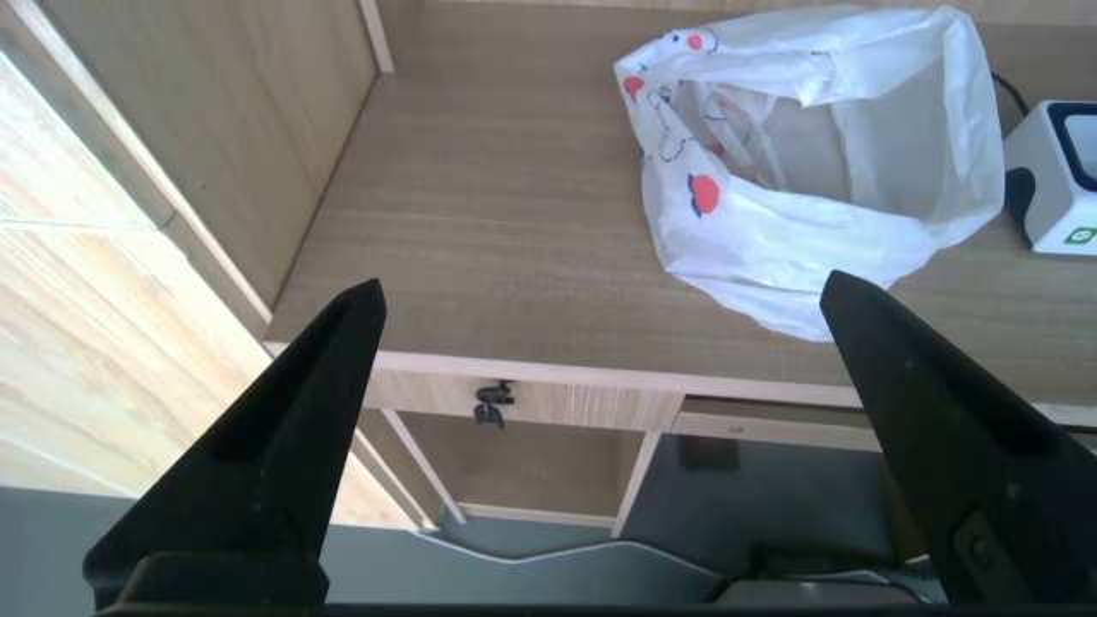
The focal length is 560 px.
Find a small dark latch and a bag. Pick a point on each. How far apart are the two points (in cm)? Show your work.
Small dark latch: pixel (492, 396), depth ≈ 44.2 cm
Bag: pixel (813, 112), depth ≈ 52.6 cm
Offset across the image ≈ 39.4 cm
Depth offset = 52.6 - 44.2 = 8.4 cm
Distance = √(offset across the image² + depth offset²) = √(39.4² + 8.4²) = 40.3 cm
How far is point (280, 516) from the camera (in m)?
0.080
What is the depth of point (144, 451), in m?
0.678
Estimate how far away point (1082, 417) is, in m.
0.397
